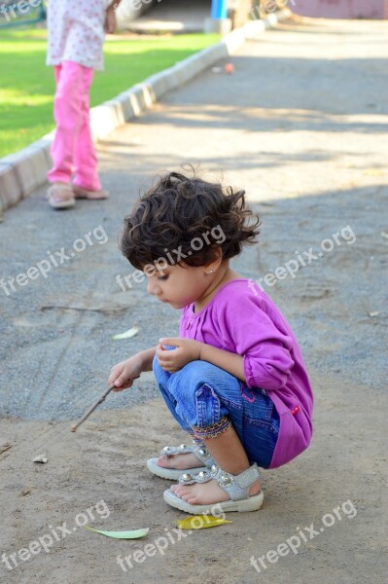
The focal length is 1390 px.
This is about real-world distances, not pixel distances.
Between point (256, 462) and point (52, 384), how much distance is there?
1.43 meters

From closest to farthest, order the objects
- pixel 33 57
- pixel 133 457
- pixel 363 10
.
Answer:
pixel 133 457
pixel 33 57
pixel 363 10

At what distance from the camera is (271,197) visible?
9461mm

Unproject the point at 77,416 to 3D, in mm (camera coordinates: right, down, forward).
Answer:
(-410, 435, 4873)

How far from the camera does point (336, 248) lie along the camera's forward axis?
7781 millimetres

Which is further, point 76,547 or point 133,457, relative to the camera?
point 133,457

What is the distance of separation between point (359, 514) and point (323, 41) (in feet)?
77.8

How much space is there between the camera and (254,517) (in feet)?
13.1

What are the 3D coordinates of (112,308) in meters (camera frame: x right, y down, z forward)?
(-0.38, 0.07, 6.43)

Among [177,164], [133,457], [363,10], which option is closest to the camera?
[133,457]

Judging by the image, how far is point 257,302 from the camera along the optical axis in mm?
3842

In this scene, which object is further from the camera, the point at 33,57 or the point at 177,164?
the point at 33,57

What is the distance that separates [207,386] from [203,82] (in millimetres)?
14570

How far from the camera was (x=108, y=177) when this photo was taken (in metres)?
10.3

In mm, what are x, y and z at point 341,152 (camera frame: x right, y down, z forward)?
(1238, -1169, 11620)

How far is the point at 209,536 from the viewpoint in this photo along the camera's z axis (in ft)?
12.5

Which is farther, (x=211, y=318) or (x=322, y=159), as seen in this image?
(x=322, y=159)

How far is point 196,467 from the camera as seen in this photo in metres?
4.34

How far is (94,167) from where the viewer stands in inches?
366

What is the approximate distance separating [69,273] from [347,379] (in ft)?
7.21

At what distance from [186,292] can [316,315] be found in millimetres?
2488

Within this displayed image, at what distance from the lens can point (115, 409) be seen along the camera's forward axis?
4982mm

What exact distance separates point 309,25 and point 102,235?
25.1 meters
